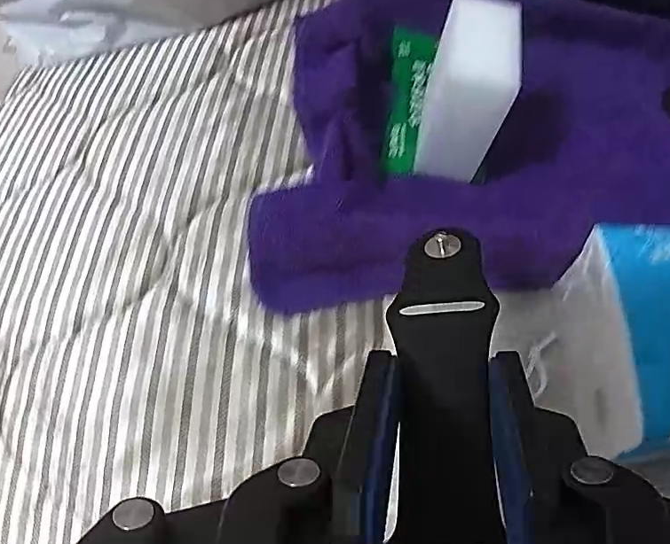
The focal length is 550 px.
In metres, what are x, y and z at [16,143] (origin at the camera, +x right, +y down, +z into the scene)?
(-0.213, -0.077, 0.308)

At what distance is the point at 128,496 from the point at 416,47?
0.980 ft

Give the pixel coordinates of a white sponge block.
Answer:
[473,82]

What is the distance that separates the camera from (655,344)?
16.0cm

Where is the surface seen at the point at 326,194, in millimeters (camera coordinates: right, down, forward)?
(-4, -31, 216)

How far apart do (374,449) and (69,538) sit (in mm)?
175

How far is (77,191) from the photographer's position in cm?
28.4

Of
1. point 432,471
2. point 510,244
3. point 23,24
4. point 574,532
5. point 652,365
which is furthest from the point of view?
point 23,24

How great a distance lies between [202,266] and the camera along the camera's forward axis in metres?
0.256

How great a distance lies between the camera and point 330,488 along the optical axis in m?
0.079

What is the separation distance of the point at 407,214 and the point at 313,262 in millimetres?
43

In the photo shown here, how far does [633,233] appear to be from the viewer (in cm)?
18.5

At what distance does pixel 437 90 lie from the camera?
211mm

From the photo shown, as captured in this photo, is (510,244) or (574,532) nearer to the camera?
(574,532)

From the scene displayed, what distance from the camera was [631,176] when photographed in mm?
271

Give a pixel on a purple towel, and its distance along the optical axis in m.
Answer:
[566, 147], 0.283 m

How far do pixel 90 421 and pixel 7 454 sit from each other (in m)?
0.049

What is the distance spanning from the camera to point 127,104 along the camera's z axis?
1.054ft

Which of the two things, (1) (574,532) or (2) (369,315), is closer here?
(1) (574,532)
